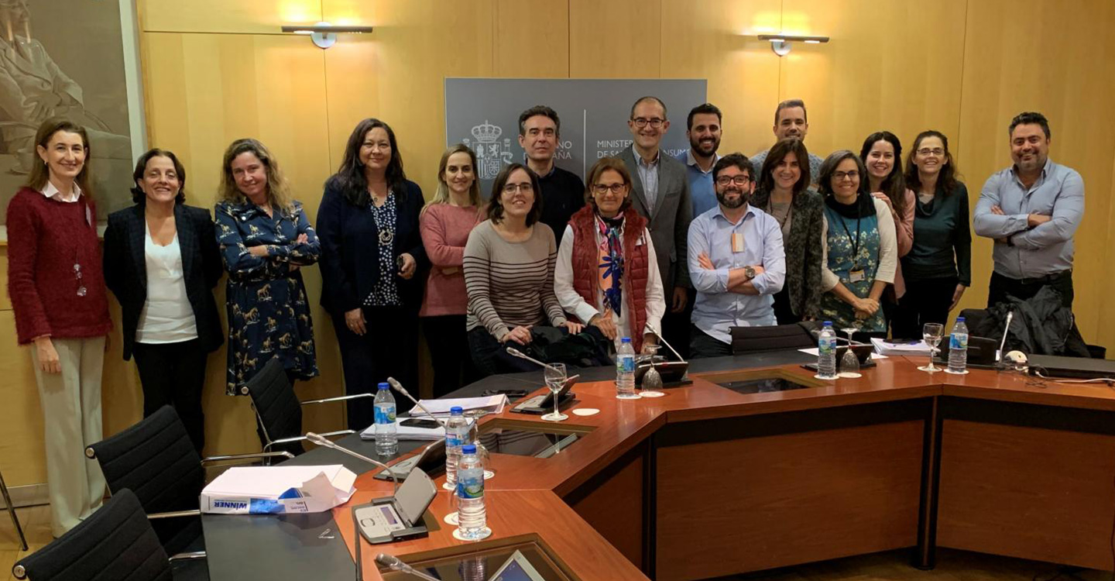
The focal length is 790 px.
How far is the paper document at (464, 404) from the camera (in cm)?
270.1
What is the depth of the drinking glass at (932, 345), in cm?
322.3
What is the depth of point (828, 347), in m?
3.04
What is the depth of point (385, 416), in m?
2.41
